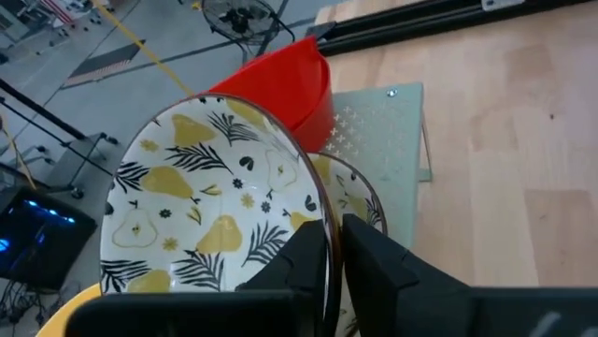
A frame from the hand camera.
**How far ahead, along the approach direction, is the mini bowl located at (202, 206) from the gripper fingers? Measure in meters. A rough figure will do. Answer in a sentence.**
Only counting the approach direction, the mini bowl located at (202, 206) is forward of the fingertip plane by 0.05 m.

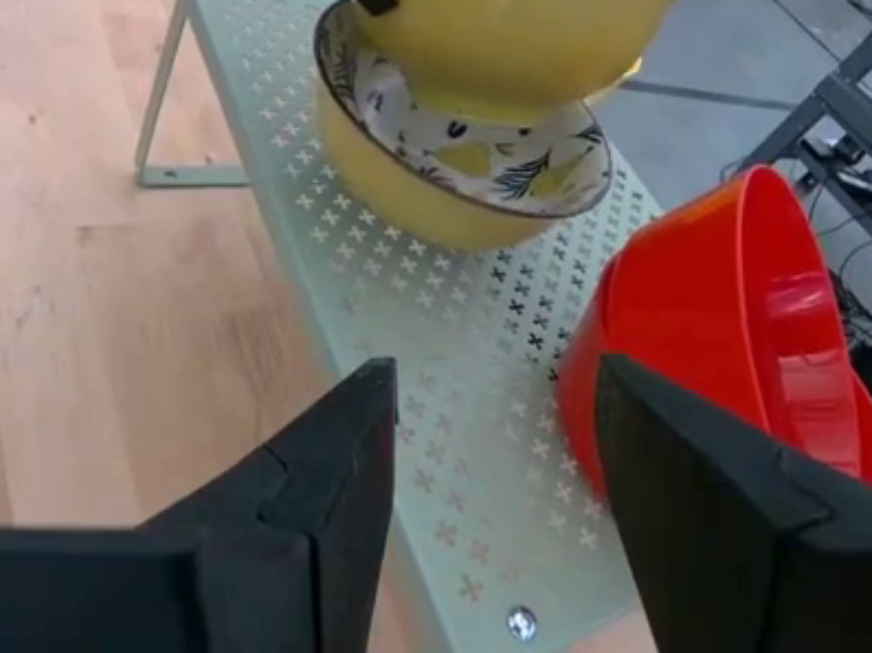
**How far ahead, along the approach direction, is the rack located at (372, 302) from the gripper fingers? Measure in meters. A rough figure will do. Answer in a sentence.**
Only counting the approach direction, the rack located at (372, 302) is forward of the fingertip plane by 0.13 m.

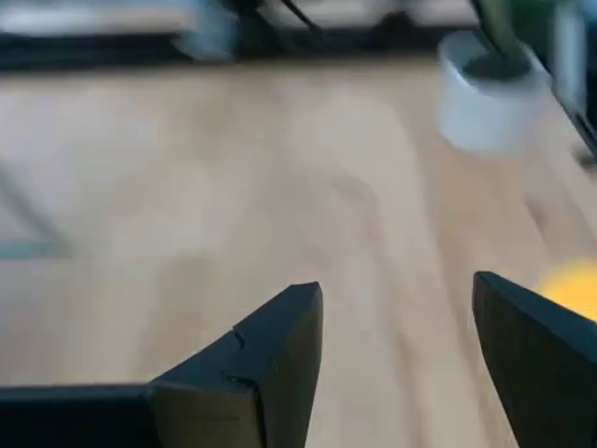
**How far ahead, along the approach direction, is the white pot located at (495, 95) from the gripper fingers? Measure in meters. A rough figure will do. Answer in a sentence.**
Only counting the approach direction, the white pot located at (495, 95) is forward of the fingertip plane by 0.31 m.

